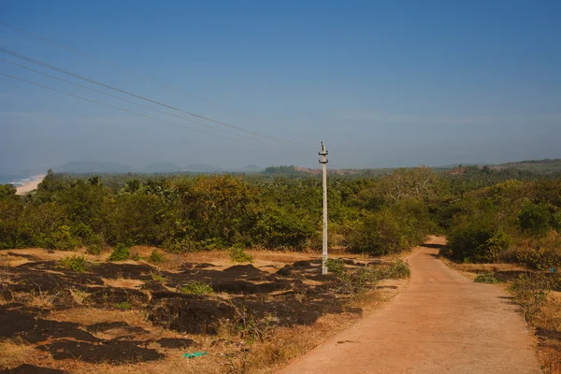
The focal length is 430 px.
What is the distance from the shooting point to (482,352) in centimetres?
935

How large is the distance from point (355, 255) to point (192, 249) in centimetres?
1245

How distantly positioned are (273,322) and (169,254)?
67.5 feet

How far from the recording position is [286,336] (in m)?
10.7

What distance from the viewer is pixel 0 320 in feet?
34.3

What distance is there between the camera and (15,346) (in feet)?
30.2

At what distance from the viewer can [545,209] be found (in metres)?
28.5

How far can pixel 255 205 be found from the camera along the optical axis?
1324 inches

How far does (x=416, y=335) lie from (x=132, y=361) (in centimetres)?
670

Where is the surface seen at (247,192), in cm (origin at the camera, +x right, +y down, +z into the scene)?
(-253, 39, 3300)

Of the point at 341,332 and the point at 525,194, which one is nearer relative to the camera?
the point at 341,332

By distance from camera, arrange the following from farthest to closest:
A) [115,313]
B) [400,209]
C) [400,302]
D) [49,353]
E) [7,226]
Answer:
[400,209] > [7,226] > [400,302] > [115,313] > [49,353]

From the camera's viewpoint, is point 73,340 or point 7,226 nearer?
point 73,340

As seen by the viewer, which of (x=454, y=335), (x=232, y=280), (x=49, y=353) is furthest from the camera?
(x=232, y=280)

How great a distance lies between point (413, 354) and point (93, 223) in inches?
1167

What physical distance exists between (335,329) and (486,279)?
11.9 meters

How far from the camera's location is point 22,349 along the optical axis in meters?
9.15

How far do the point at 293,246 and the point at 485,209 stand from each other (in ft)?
55.8

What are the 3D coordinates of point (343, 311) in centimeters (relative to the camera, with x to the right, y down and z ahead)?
(194, 384, 1332)

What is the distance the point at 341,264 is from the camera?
72.9ft

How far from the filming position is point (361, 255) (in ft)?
107

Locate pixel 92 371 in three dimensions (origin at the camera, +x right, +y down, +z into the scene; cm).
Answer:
(-358, 350, 823)
